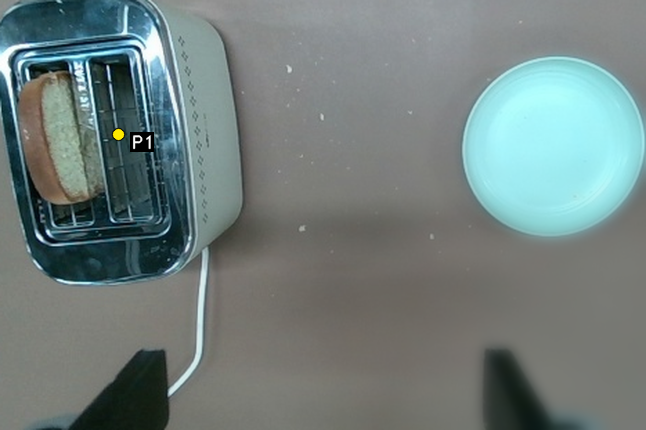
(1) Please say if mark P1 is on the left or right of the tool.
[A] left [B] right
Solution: [A]
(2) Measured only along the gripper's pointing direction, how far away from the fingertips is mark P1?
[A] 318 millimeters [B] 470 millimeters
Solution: [A]
